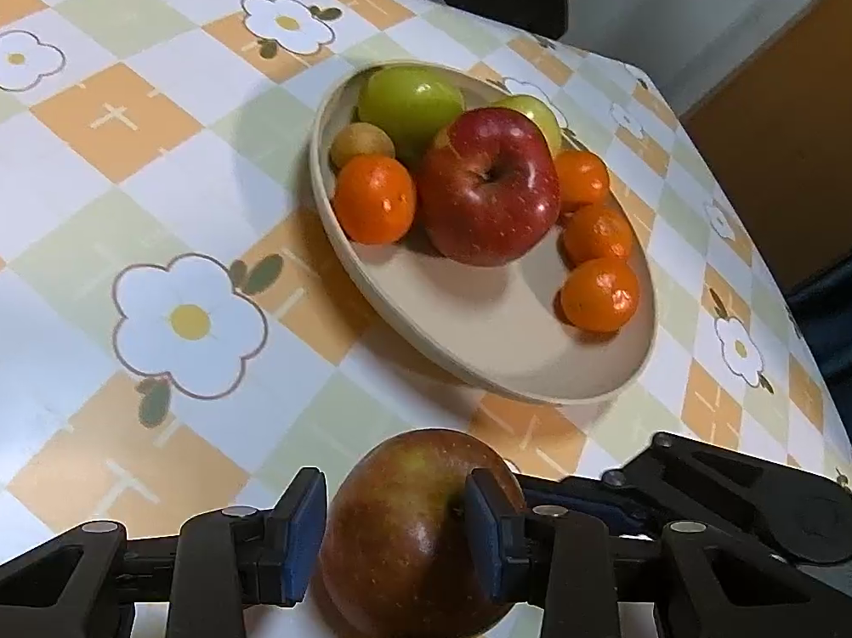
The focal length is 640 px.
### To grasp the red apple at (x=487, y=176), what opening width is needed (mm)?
About 58 mm

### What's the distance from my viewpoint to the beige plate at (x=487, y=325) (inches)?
About 10.9 in

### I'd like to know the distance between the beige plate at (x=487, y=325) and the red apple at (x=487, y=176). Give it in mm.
About 67 mm

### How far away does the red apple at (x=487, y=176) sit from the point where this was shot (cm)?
About 24.7 cm

